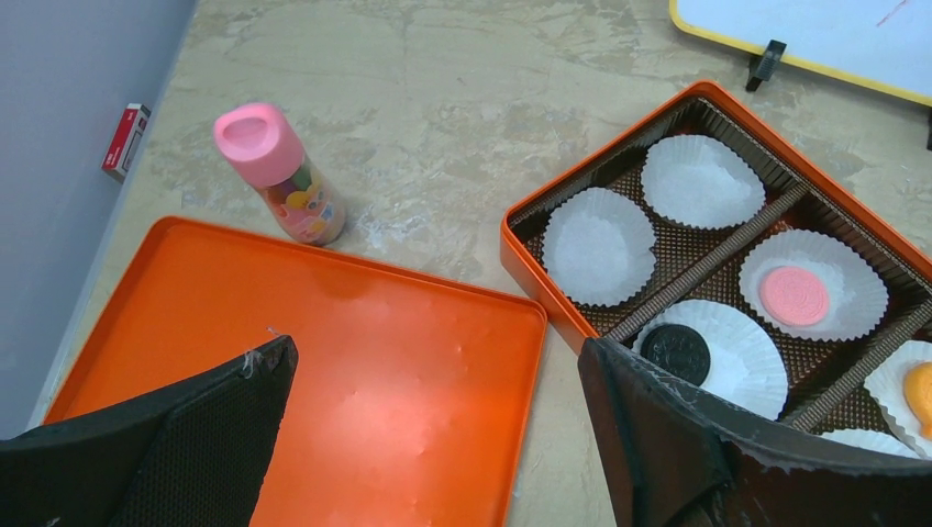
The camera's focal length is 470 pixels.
Moving the black cookie at [677, 350] over to the flat orange lid requires a horizontal shift in the frame to the left.
For the flat orange lid versus the pink-capped bottle in the camera frame, the vertical direction is down.
In image terms, the vertical direction the pink cookie at [795, 295] must move to reach the pink-capped bottle is up.
The photo shows the flat orange lid, relative to the orange box at [534, 289], on the left.
Considering only the image's vertical axis, the way the black cookie at [677, 350] lies from the pink-capped bottle is down.
To place the pink cookie at [795, 295] at the flat orange lid, the robot would have to move it horizontally to the left in the image.
Vertical direction in the photo, the orange box at [534, 289] to the pink-capped bottle: up.
